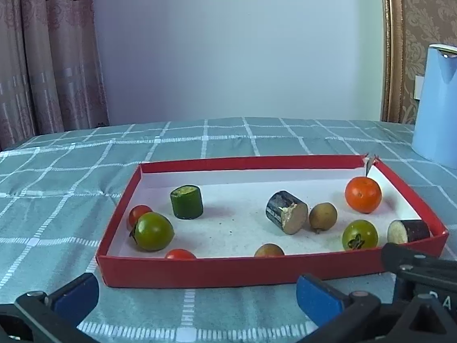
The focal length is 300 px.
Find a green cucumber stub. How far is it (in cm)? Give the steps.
Position in the image: (187, 197)
Edge pixels: (183, 185), (189, 219)
Span in the image = √((189 - 183)² + (219 - 185)²) = 35 px
Real span ≈ 3.6 cm
Depth = focal length × real span / span in the image = 300 × 3.6 / 35 = 30.9 cm
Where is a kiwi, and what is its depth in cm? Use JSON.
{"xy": [323, 215], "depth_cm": 27.5}
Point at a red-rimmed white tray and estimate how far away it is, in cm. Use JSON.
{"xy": [236, 186], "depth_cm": 37.5}
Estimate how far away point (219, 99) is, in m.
1.207
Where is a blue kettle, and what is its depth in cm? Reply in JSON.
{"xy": [447, 124], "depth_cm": 40.4}
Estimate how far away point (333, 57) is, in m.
0.979
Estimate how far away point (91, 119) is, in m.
1.337
